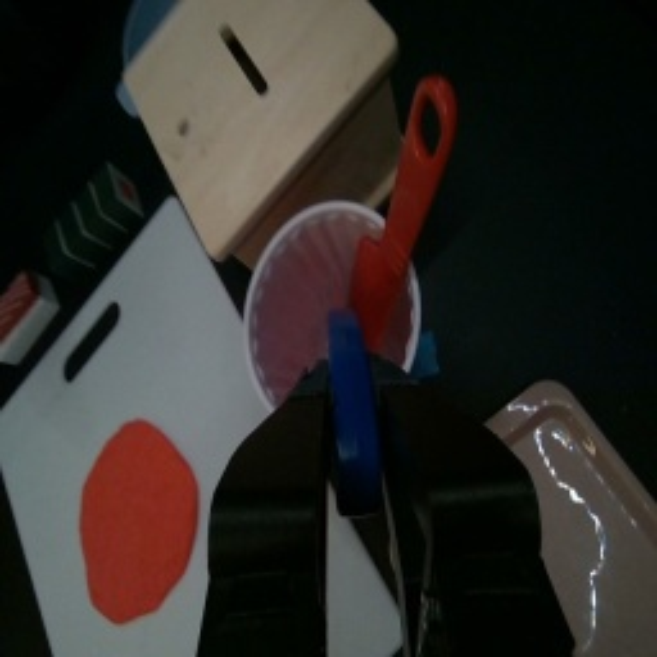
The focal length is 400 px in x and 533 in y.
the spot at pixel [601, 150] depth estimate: 29.1 centimetres
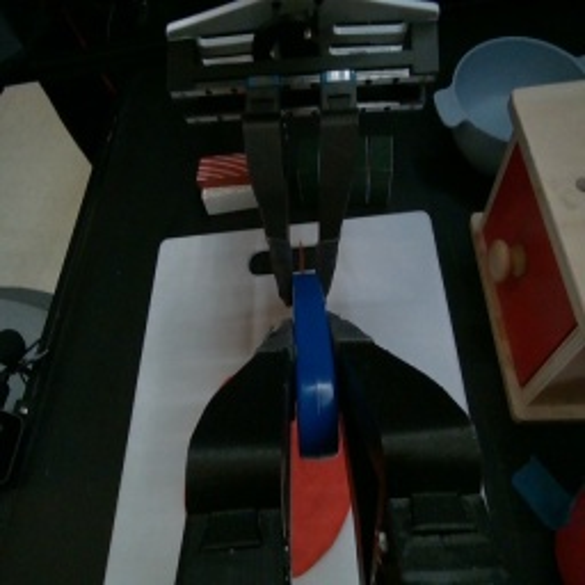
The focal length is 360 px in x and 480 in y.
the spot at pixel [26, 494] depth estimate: 29.4 centimetres
